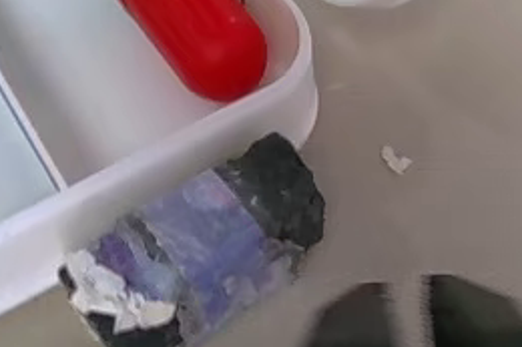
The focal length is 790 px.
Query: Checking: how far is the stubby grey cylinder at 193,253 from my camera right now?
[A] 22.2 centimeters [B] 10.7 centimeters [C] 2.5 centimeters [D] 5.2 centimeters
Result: B
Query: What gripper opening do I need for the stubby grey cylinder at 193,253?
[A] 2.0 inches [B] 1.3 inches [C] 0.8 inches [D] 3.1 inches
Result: C
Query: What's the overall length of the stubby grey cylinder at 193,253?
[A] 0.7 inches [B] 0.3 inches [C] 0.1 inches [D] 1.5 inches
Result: D
